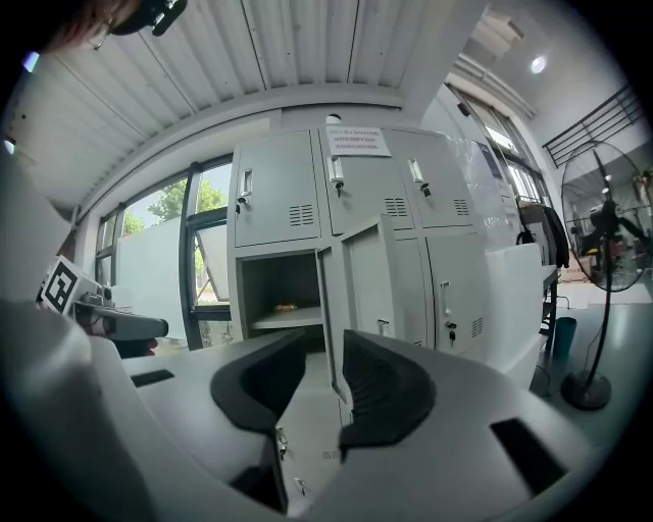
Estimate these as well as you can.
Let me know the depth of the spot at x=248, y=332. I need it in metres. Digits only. 0.419
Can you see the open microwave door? no
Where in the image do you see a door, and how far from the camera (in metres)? x=362, y=285, 0.264 meters
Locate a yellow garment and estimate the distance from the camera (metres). not in frame
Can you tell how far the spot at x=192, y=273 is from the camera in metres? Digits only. 1.146
